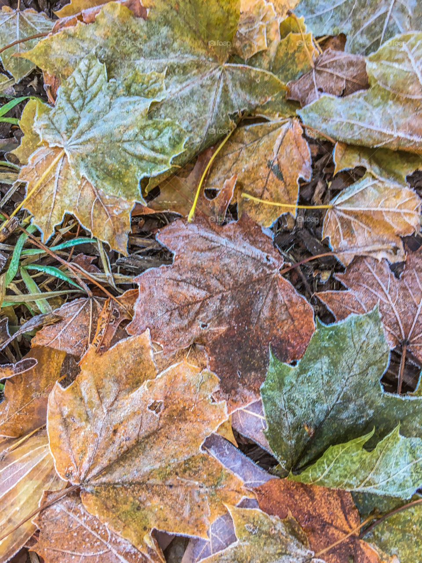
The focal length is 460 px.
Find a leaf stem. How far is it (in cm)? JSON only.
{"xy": [203, 177], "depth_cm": 26.4}
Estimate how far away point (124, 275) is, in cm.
27.7
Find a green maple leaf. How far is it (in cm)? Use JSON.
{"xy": [110, 129], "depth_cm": 24.3}
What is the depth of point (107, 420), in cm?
23.2
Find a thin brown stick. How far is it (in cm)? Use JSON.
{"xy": [401, 369], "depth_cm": 25.7}
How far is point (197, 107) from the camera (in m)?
0.25
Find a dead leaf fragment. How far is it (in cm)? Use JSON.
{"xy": [130, 448], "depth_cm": 22.9}
